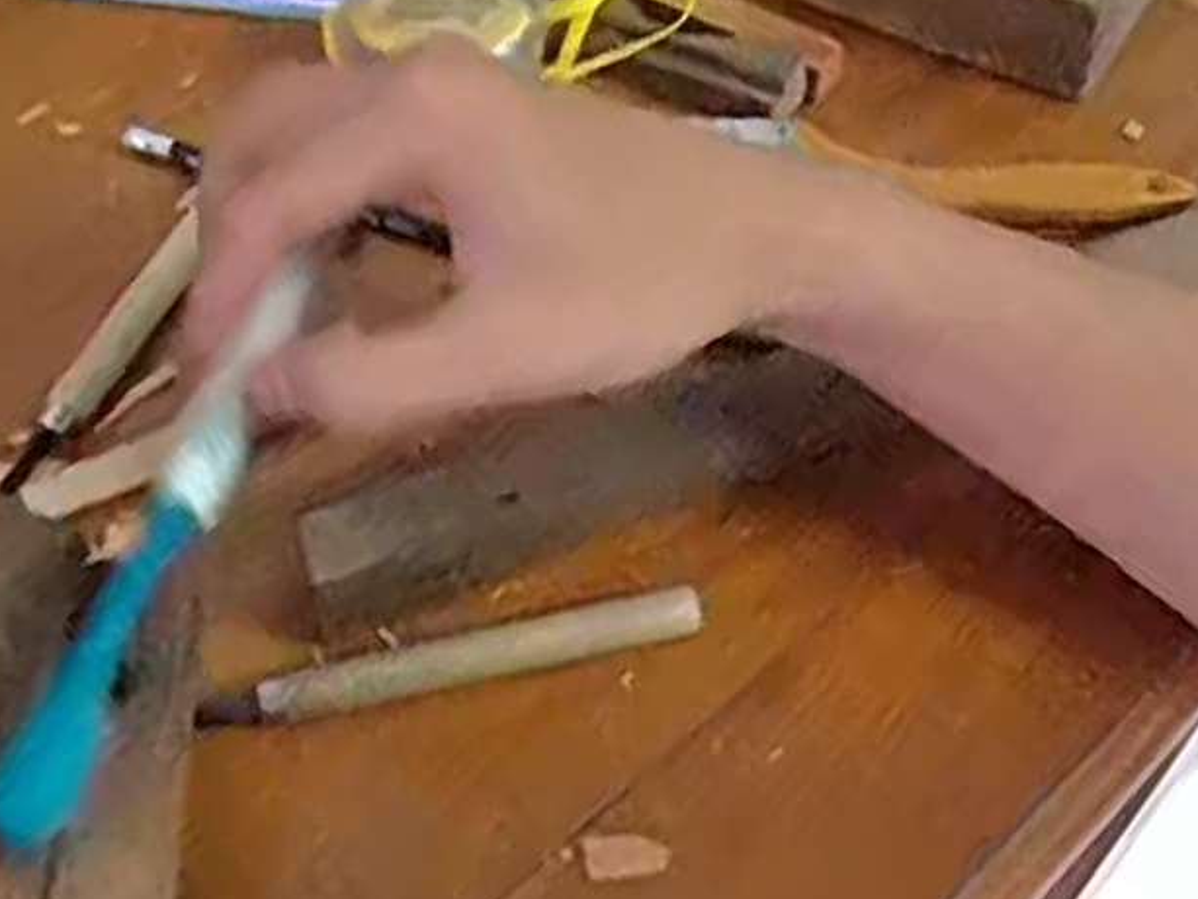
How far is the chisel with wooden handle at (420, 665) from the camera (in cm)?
34.7
